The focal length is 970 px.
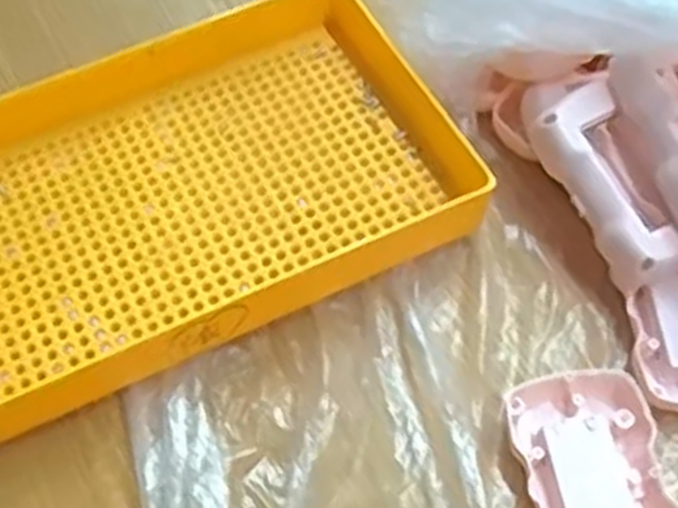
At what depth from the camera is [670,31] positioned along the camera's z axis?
39.5 centimetres

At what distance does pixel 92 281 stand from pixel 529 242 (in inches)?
7.49

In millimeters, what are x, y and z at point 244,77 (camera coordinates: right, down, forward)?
(-47, -87, 480)

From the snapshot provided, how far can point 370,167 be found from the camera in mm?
451

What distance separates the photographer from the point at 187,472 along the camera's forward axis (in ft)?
1.202

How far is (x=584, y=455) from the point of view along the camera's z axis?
380 millimetres

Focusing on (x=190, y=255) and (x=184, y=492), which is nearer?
(x=184, y=492)

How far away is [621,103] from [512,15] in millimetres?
59

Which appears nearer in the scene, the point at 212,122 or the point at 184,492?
the point at 184,492

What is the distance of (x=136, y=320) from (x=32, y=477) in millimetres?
76

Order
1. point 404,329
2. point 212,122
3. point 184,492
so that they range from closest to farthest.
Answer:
point 184,492 < point 404,329 < point 212,122

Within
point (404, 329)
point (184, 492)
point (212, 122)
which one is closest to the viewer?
point (184, 492)

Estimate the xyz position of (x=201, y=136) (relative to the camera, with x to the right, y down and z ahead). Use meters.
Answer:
(-0.065, -0.056, 0.459)

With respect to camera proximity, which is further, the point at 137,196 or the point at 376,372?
the point at 137,196

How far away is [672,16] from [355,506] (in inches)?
8.90

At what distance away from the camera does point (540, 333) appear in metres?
0.412

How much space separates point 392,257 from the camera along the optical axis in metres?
0.412

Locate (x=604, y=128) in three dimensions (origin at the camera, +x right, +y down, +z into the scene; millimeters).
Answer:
(112, -53, 419)

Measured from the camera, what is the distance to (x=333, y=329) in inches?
16.10

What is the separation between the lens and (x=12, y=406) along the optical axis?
14.06 inches

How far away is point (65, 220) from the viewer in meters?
0.433

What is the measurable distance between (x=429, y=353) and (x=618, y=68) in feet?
0.473
